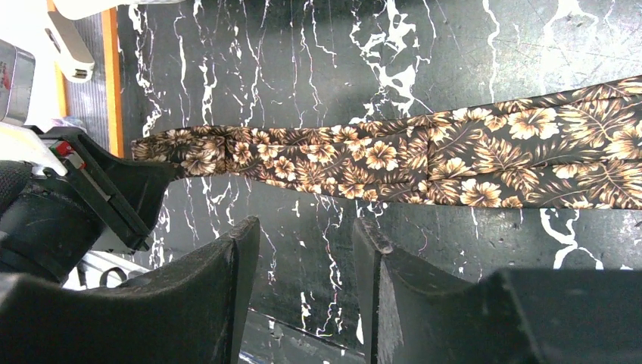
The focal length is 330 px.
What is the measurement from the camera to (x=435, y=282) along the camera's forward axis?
7.4 cm

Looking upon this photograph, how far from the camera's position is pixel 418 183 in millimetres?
228

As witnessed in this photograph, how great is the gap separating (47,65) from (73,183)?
18.24 inches

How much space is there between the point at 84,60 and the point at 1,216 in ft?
1.143

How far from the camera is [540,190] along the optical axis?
19.9 centimetres

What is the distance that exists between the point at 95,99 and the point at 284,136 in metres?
0.347

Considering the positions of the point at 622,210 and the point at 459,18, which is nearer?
the point at 622,210

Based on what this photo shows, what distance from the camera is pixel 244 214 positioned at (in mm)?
360

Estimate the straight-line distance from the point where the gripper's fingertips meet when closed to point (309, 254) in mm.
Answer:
176

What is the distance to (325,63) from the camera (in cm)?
27.2

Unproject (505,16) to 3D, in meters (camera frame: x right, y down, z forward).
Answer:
(0.112, -0.103, 0.198)

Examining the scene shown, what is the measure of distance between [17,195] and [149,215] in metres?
0.088

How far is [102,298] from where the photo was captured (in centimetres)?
4.2

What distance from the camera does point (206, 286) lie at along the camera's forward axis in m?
0.080

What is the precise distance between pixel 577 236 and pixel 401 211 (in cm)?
11.2

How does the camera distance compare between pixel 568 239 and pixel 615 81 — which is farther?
pixel 568 239

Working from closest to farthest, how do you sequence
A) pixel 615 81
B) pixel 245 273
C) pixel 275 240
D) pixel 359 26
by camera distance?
pixel 245 273 < pixel 615 81 < pixel 359 26 < pixel 275 240

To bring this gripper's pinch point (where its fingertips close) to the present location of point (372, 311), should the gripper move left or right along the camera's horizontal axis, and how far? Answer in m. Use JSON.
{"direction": "right", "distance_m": 0.023}

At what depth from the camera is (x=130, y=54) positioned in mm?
432

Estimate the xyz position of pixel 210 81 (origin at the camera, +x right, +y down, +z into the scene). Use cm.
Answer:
(-12.0, -11.2, 35.4)

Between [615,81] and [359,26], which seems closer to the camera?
[615,81]

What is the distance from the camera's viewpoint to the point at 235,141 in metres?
0.333

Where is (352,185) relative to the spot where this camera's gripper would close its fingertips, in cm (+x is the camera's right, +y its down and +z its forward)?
(3.3, -1.8, 11.5)

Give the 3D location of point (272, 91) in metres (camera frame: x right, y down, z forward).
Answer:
(-0.047, -0.088, 0.309)

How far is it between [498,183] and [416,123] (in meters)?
0.066

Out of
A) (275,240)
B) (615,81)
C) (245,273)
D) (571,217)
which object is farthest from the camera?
(275,240)

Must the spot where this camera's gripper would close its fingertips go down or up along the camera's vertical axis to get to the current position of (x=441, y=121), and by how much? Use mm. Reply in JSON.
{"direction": "up", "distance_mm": 60}
